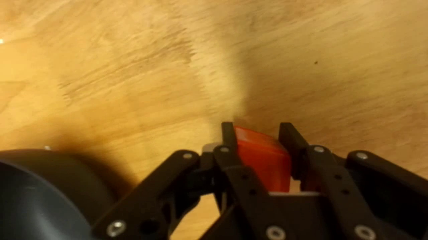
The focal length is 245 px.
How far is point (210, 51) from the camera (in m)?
0.184
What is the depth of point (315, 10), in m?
0.162
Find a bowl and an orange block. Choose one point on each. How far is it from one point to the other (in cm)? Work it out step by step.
Bowl: pixel (36, 203), depth ≈ 26.5 cm
Orange block: pixel (265, 163), depth ≈ 14.3 cm
Gap in the image plane ≈ 23.1 cm
Depth gap = 26.5 − 14.3 = 12.2 cm
Distance = √(gap in the image plane² + depth gap²) = √(23.1² + 12.2²) = 26.1 cm
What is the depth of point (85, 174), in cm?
19.6
